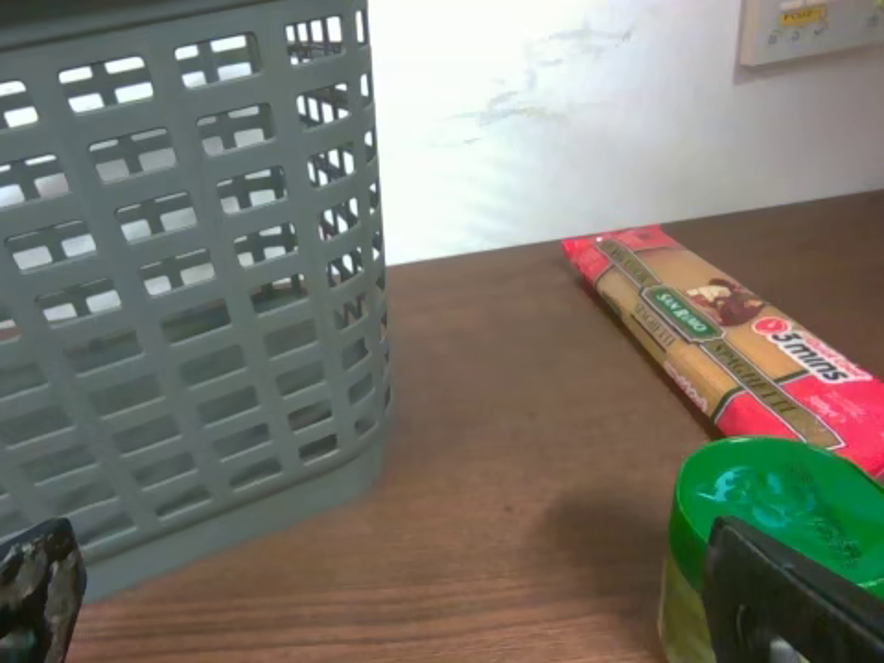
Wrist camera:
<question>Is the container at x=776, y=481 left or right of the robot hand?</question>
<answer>For the container at x=776, y=481, it's right.</answer>
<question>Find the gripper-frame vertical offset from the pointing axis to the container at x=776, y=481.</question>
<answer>Move 5.8 centimeters down.</answer>
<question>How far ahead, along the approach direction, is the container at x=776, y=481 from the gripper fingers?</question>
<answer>That'd be 9.0 centimeters.</answer>
